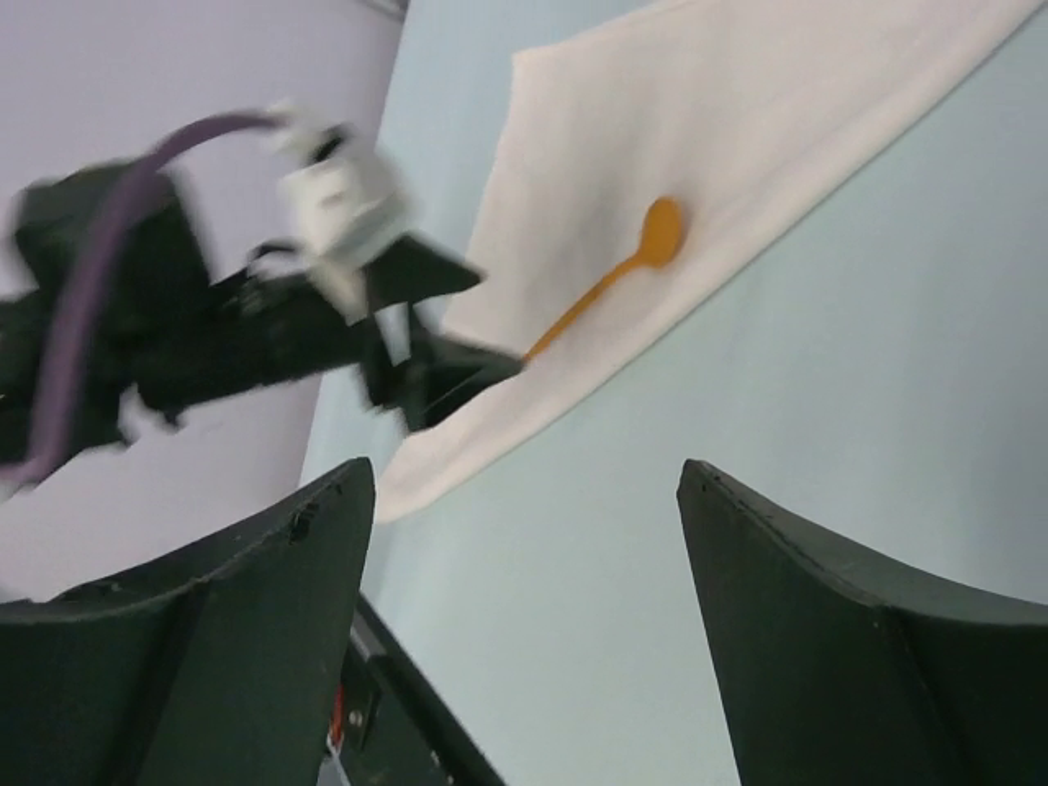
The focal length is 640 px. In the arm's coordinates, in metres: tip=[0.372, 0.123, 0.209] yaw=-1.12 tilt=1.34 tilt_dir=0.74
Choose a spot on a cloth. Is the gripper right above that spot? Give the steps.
Cloth: at (740, 107)
Going straight down, the gripper lands at: (891, 526)
Offset right in the image ≈ -0.037 m
Offset up in the image ≈ 0.237 m
Image right, in the arm's axes = (cos(yaw), sin(yaw)) = (cos(-1.12), sin(-1.12)) = (0.436, -0.900)
Image up, in the arm's axes = (-sin(yaw), cos(yaw)) = (0.900, 0.436)
Move = offset right × image right + offset up × image up = -0.037 × (0.436, -0.900) + 0.237 × (0.900, 0.436) = (0.197, 0.137) m
New position = tip + move = (0.372, 0.123) + (0.197, 0.137) = (0.569, 0.260) m
Length of the move = √(0.197² + 0.137²) = 0.240 m
Lined up (within 0.02 m)? 0.240 ≥ 0.02, so no
